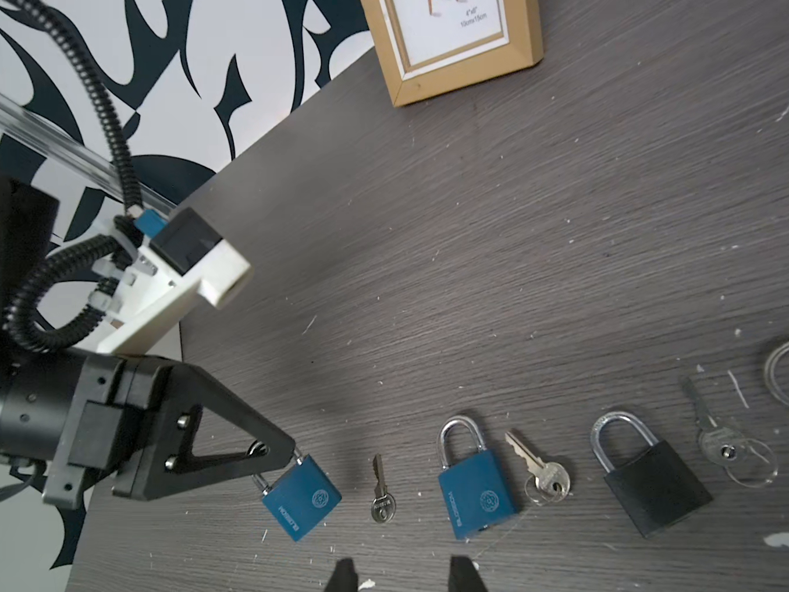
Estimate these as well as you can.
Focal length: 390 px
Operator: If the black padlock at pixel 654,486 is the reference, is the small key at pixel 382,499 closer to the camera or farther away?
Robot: farther
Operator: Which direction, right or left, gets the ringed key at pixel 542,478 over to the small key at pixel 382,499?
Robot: left
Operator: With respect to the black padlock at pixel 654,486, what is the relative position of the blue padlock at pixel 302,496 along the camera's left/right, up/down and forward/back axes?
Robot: 17.2 cm left / 2.9 cm down / 7.3 cm forward
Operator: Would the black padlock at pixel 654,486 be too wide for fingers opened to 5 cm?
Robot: no
